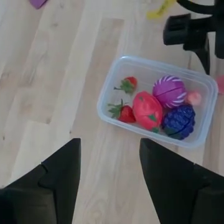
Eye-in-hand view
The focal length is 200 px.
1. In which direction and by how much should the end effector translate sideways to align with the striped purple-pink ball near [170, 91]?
Estimate: 0.111 meters to the right.
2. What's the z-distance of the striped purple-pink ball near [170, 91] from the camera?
Somewhere near 0.322 meters.
